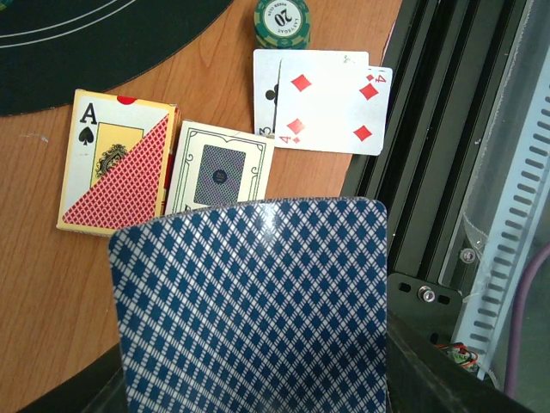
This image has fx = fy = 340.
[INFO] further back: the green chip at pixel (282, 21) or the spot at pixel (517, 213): the spot at pixel (517, 213)
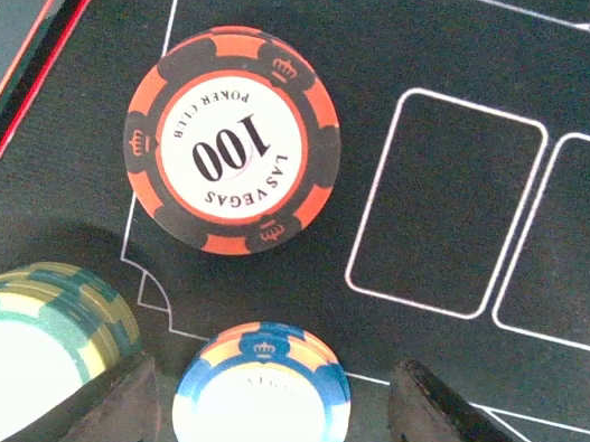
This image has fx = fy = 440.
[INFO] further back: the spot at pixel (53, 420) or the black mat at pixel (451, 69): the black mat at pixel (451, 69)
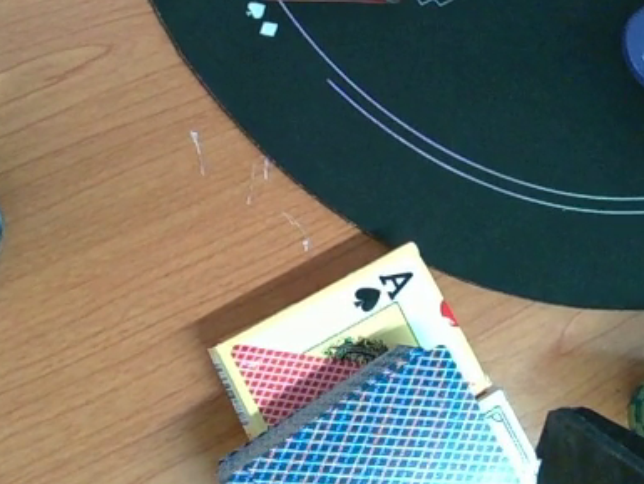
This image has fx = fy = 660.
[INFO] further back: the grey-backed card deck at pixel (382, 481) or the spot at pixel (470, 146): the spot at pixel (470, 146)
